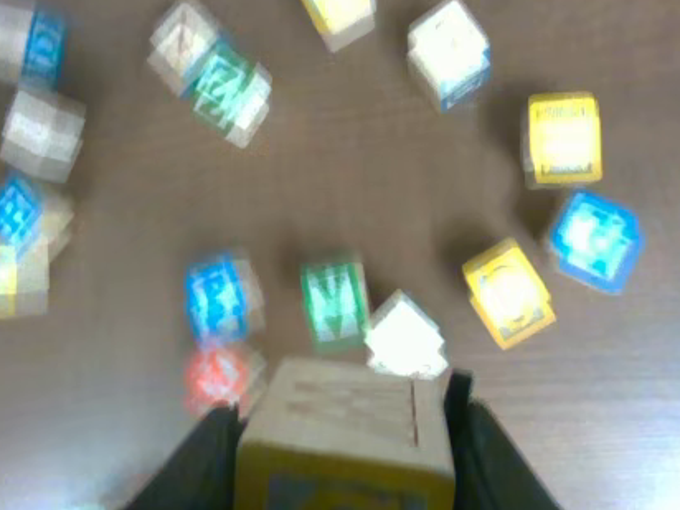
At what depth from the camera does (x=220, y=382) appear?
29.4 centimetres

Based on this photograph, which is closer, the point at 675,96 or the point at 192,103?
the point at 675,96

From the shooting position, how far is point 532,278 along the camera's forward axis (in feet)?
0.868

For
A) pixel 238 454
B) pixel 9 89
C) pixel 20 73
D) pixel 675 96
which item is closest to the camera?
pixel 238 454

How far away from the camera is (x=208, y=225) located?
12.79 inches

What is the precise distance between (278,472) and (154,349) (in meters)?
0.286

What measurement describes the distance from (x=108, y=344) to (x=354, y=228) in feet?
0.573

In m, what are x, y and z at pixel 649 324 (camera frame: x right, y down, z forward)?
(0.160, 0.036, 0.284)

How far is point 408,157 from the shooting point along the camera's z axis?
30.4 centimetres

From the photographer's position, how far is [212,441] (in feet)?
0.239

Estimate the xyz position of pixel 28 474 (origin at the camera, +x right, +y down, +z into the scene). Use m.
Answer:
(-0.206, 0.146, 0.347)

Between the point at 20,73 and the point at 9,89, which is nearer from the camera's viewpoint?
the point at 20,73

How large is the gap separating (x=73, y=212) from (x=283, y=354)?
0.166 meters

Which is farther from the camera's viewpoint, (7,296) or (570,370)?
(7,296)

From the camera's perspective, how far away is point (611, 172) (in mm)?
286

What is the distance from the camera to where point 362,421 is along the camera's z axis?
0.251 feet

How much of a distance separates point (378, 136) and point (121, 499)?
277mm

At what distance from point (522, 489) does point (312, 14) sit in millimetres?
303

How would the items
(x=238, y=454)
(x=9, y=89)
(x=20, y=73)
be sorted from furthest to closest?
(x=9, y=89)
(x=20, y=73)
(x=238, y=454)

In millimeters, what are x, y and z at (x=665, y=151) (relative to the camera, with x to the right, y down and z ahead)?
(168, -54, 281)

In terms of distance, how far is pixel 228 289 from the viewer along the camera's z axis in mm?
292

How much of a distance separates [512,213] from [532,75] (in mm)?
76

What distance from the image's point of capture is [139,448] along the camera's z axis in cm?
33.4
